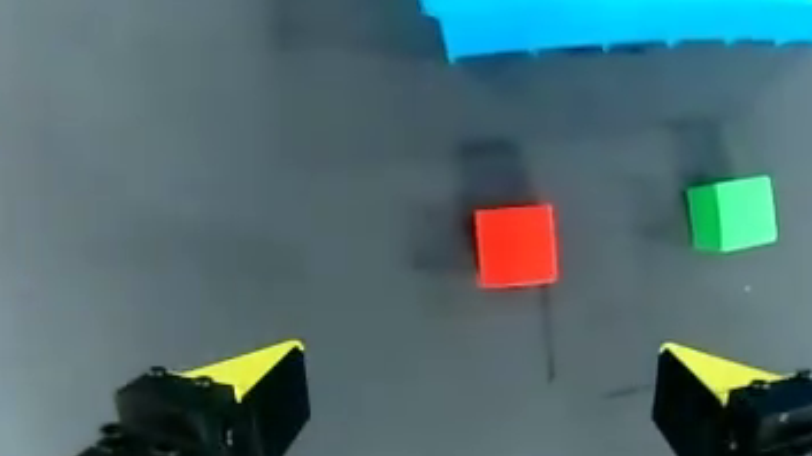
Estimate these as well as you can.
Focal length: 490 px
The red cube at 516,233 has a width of 30 mm.
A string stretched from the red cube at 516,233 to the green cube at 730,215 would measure 91 mm.
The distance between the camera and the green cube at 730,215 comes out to 182 mm.
